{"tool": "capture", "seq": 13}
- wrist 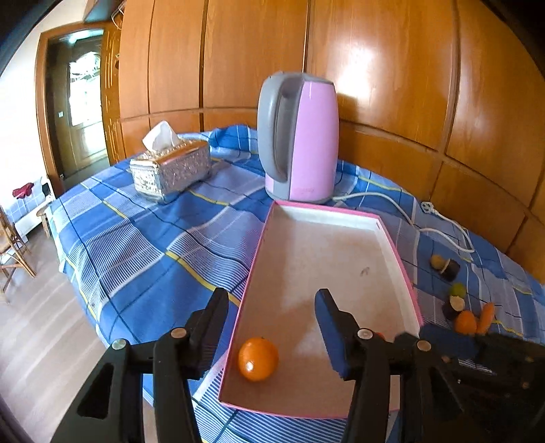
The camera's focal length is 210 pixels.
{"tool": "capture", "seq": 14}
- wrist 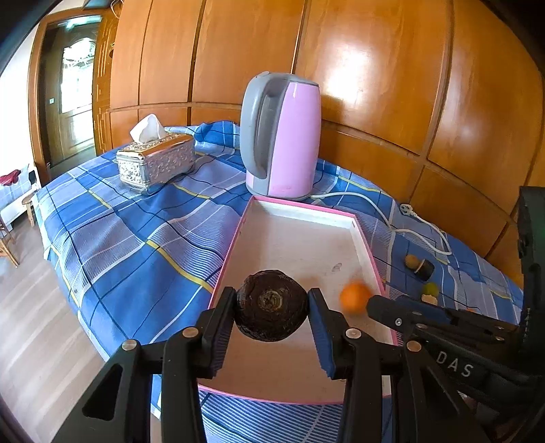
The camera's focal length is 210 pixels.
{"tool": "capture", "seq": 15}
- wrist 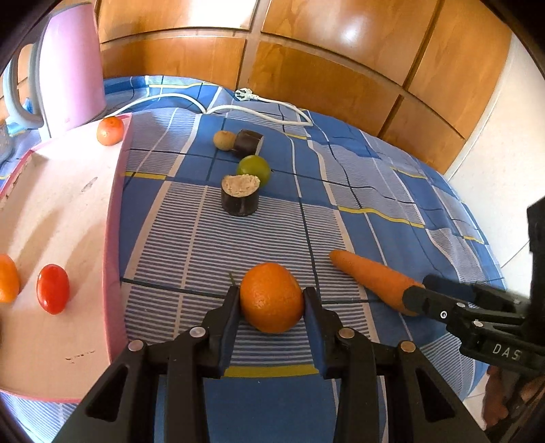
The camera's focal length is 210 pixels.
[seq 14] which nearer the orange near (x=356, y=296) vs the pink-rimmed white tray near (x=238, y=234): The orange.
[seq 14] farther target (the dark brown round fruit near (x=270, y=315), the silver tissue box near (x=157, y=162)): The silver tissue box.
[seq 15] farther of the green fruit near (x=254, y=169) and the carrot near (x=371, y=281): The green fruit.
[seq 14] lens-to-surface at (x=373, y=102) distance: 39.1 cm.
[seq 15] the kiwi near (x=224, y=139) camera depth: 21.5 cm.
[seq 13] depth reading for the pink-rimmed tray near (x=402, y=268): 22.7 cm.
